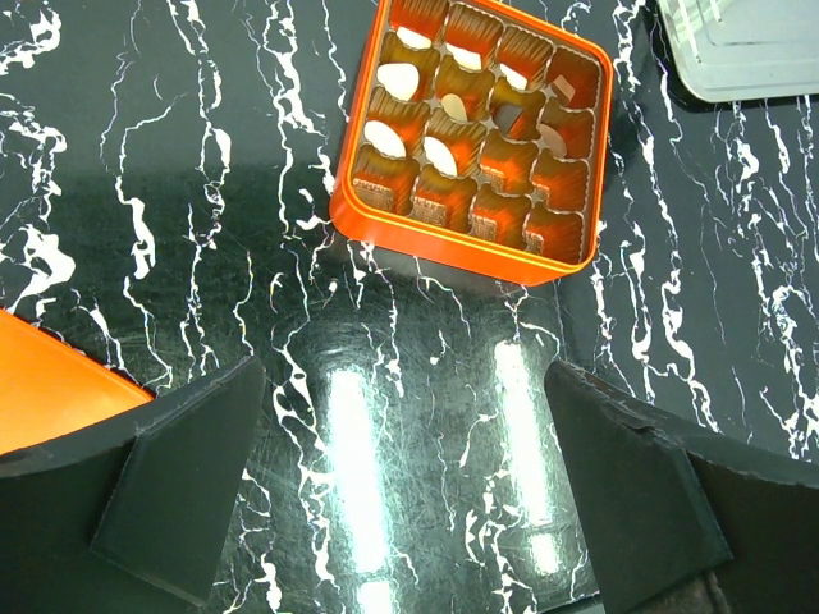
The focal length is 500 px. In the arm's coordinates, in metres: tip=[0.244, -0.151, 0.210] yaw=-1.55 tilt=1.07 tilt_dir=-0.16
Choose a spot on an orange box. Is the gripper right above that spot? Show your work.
Orange box: pixel (507, 211)
Going straight down, the gripper lands at: (315, 389)
Gap right in the image ≈ 0.132 m
Gap up in the image ≈ 0.132 m
Image right, in the arm's axes = (cos(yaw), sin(yaw)) = (cos(-1.55), sin(-1.55)) = (0.021, -1.000)
Image up, in the arm's axes = (-sin(yaw), cos(yaw)) = (1.000, 0.021)
Move = gap right × image right + gap up × image up = 0.132 × (0.021, -1.000) + 0.132 × (1.000, 0.021) = (0.135, -0.129) m
Goal = tip + move = (0.244, -0.151) + (0.135, -0.129) = (0.379, -0.280) m
Length of the move = √(0.135² + (-0.129)²) = 0.187 m
Lined up (within 0.02 m)? 0.187 ≥ 0.02, so no
